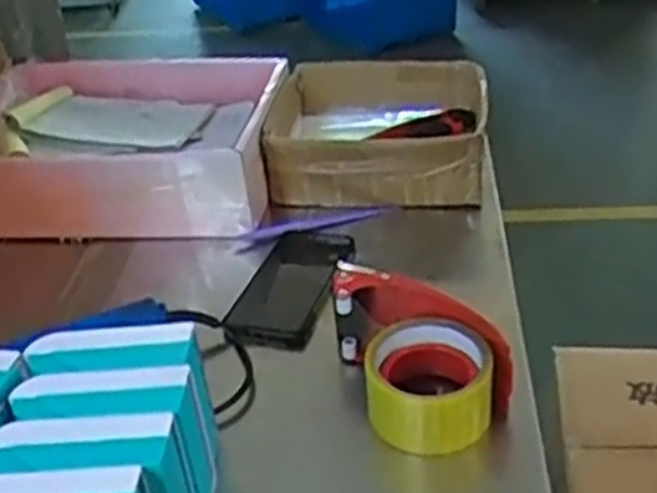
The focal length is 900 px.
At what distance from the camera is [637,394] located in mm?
1199

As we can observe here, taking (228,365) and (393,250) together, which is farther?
(393,250)

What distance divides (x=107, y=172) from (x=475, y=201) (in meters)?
0.374

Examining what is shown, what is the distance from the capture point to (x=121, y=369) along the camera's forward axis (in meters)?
0.594

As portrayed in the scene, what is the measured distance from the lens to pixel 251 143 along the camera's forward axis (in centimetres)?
92.0

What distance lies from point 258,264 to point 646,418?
0.582 m

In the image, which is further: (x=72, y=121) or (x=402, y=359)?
(x=72, y=121)

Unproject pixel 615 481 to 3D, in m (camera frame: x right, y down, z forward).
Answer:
(0.347, 0.284, 1.093)

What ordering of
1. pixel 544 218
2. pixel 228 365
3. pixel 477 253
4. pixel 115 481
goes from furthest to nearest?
1. pixel 544 218
2. pixel 477 253
3. pixel 228 365
4. pixel 115 481

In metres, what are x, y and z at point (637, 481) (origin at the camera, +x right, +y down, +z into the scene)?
(0.372, 0.282, 1.088)

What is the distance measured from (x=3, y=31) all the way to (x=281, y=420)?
640 millimetres

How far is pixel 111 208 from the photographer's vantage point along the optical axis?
926mm

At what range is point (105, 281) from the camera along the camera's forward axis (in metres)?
0.867

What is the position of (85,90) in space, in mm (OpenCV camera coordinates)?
(-295, -190, 1088)

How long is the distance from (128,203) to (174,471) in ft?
1.410

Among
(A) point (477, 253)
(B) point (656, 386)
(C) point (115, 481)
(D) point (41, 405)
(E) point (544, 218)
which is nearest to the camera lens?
(C) point (115, 481)

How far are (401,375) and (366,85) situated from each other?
46.2 centimetres

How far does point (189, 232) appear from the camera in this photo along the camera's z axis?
0.928 meters

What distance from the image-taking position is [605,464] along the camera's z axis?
1.116 metres

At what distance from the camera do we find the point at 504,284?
858 mm

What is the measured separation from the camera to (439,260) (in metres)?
0.910

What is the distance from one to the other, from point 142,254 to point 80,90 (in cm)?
29.7

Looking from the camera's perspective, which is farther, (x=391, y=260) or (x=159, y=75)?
(x=159, y=75)
